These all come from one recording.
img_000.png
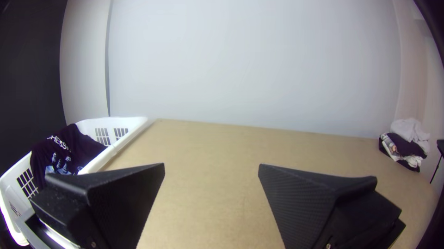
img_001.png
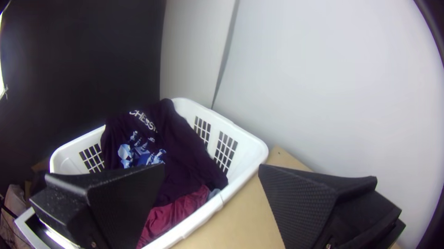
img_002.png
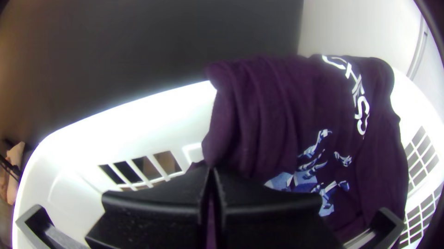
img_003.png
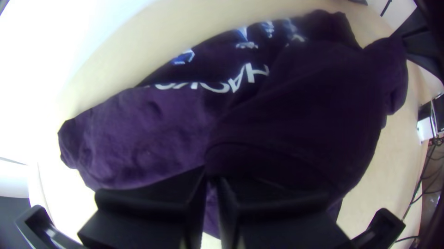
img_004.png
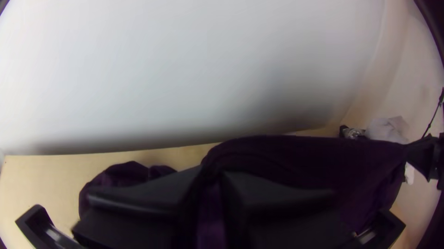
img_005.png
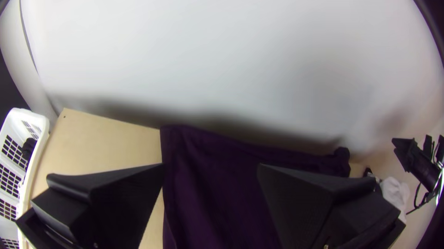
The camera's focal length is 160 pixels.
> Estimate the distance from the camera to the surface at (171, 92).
38.3 centimeters
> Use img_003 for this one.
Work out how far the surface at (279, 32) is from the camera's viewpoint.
15.5 centimeters
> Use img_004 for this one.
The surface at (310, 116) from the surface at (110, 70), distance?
66.5 centimeters
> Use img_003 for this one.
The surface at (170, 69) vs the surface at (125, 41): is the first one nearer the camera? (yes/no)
yes
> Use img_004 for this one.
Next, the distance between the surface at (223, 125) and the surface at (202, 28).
26.1 centimeters
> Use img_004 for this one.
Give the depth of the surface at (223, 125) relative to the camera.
43.5 centimeters
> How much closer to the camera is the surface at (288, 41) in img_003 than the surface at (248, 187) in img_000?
10.7 centimeters
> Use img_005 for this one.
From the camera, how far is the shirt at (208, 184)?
28.5 centimeters
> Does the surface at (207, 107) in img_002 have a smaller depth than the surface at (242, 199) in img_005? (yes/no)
yes
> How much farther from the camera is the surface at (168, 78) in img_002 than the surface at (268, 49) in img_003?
55.8 centimeters
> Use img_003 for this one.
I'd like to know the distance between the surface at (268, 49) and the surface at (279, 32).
3.8 centimeters
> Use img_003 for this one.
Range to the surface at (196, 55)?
16.4 centimeters
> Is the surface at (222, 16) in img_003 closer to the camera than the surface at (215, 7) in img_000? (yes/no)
yes
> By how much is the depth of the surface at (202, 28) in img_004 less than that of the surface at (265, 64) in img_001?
28.6 centimeters
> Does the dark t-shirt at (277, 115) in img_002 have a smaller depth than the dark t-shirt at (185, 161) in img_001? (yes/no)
yes
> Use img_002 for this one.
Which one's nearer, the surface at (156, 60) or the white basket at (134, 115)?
the white basket at (134, 115)
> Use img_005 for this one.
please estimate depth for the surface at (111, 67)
32.6 centimeters
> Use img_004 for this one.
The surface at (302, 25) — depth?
27.4 centimeters
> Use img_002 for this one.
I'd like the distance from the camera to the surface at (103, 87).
62.3 centimeters
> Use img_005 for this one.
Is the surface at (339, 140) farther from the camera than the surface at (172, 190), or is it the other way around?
the surface at (339, 140)
